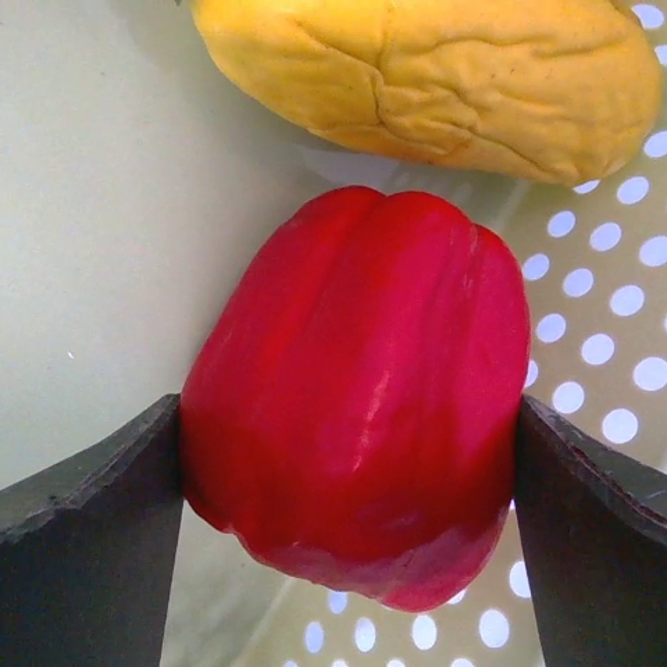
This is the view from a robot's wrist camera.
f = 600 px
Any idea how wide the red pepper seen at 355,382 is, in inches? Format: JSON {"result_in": 2.8}
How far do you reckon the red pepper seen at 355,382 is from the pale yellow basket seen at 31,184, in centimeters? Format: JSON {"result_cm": 8.0}
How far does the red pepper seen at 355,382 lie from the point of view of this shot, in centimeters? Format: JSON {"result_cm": 11.1}
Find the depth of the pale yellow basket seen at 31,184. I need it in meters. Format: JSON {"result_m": 0.124}
